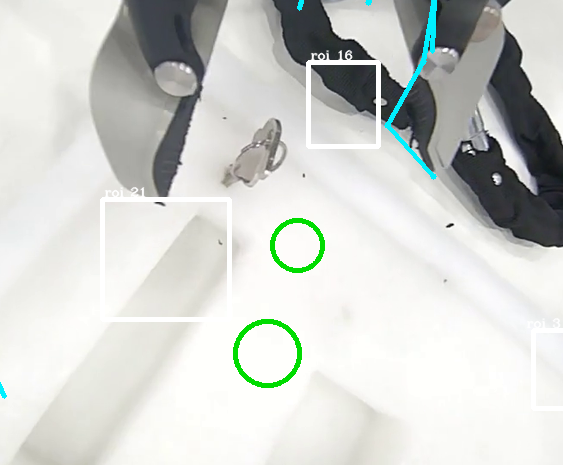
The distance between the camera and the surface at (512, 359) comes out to 203 mm.
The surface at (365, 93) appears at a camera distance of 210 mm.
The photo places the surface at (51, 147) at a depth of 173 mm.
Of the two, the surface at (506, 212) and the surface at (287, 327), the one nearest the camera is the surface at (287, 327).
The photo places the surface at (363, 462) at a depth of 170 mm.
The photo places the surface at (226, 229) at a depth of 161 mm.
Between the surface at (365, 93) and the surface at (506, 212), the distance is 109 mm.
